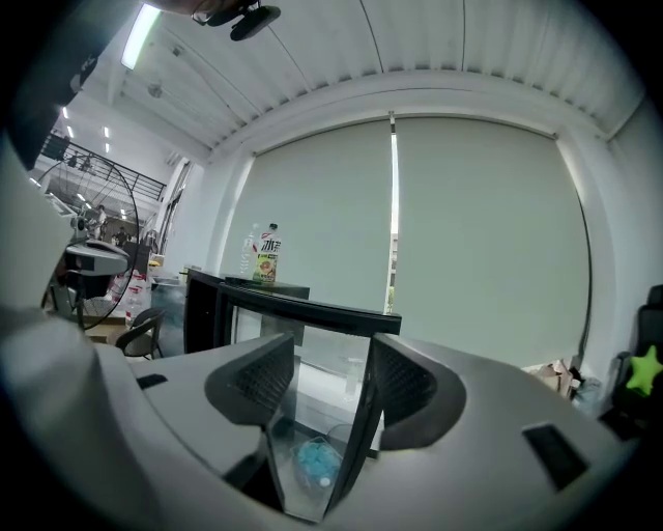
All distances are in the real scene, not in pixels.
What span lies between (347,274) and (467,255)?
0.760m

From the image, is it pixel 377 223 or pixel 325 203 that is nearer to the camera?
pixel 377 223

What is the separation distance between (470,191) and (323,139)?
136.8 centimetres

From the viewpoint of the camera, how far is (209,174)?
1914mm

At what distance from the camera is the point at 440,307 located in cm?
78.7

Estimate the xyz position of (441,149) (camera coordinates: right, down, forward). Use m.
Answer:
(0.802, -0.818, 0.901)

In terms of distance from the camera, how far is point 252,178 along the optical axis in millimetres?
1692

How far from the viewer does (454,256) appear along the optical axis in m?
0.800

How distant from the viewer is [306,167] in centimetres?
135.7

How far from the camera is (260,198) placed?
153.7cm

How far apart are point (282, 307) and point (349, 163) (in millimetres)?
1276

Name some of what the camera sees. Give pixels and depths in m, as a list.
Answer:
- fridge door (311, 311): 0.270 m

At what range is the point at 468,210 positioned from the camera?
0.794 metres

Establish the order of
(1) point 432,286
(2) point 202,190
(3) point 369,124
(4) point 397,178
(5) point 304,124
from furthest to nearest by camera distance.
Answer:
1. (2) point 202,190
2. (5) point 304,124
3. (3) point 369,124
4. (4) point 397,178
5. (1) point 432,286

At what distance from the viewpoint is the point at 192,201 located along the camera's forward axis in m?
2.038

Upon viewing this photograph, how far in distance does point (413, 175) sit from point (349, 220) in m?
0.562

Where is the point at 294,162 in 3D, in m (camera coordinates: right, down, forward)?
(-0.407, -0.988, 1.436)

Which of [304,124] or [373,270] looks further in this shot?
[304,124]
